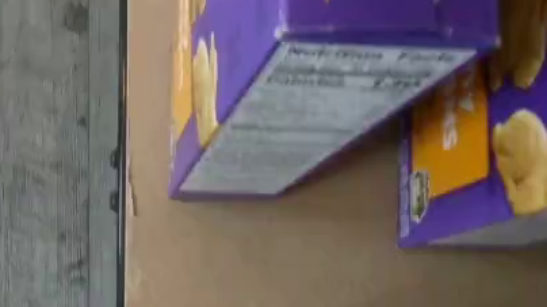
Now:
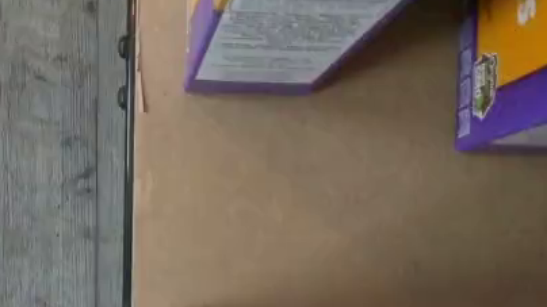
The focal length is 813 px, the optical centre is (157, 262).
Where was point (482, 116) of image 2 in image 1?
[418, 221]
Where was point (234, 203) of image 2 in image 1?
[212, 293]
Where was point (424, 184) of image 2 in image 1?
[373, 276]
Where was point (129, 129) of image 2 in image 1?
[120, 229]
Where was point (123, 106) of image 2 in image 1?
[115, 209]
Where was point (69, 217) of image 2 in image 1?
[64, 302]
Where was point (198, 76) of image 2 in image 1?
[181, 187]
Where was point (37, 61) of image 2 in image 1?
[35, 167]
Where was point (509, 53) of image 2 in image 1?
[437, 171]
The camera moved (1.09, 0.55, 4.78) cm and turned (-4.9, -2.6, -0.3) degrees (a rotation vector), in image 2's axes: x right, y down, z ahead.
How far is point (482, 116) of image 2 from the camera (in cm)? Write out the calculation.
Match in image 1: (418, 221)
Lens distortion: small
Without the rotation = (418, 221) rotated by (4.9, 2.6, 0.3) degrees = (462, 151)
Shift in y = 151 - 116 = 35 px
Pixels from centre = 151 - 262 = -111 px
Depth = (focal length * move down - pixels from centre * move ahead) / shift = (813 * 0.55 - (-111) * 4.78) / 35 = (447.15 - (-530.58)) / 35 = 977.73 / 35 = 27.9 cm
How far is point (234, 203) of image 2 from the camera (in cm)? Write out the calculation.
Match in image 1: (212, 293)
Lens distortion: small
Without the rotation = (212, 293) rotated by (4.9, 2.6, 0.3) degrees = (249, 224)
Shift in y = 224 - 203 = 21 px
Pixels from centre = 224 - 262 = -38 px
Depth = (focal length * move down - pixels from centre * move ahead) / shift = (813 * 0.55 - (-38) * 4.78) / 21 = (447.15 - (-181.64)) / 21 = 628.79 / 21 = 29.9 cm
